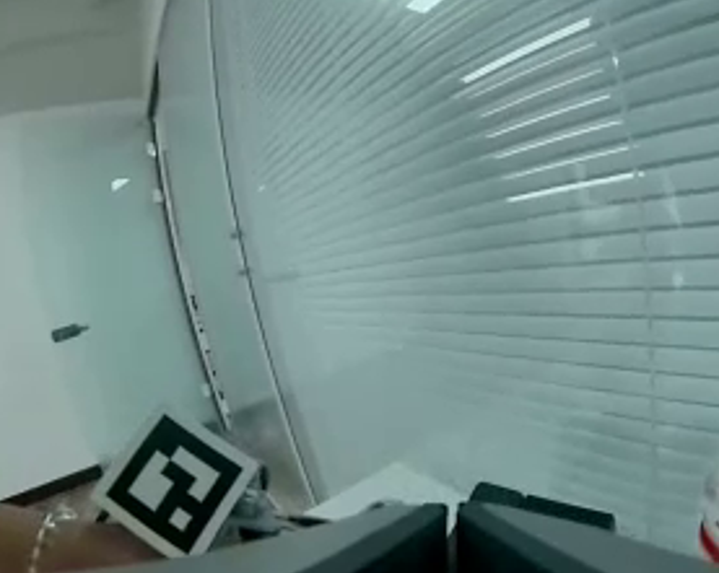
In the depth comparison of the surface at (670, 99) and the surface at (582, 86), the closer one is the surface at (670, 99).
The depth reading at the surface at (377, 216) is 50.2 cm.
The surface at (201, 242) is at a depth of 145.8 cm.
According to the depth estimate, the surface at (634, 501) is 26.1 cm from the camera.
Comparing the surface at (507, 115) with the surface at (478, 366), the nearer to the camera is the surface at (507, 115).
